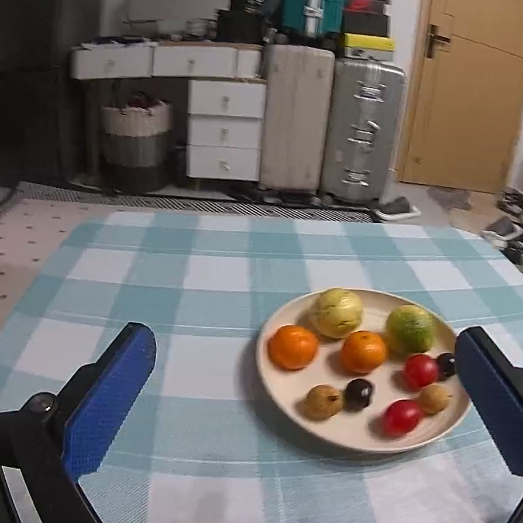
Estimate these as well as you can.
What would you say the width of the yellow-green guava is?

50 millimetres.

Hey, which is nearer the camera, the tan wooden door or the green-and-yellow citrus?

The green-and-yellow citrus.

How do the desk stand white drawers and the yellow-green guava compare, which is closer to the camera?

The yellow-green guava.

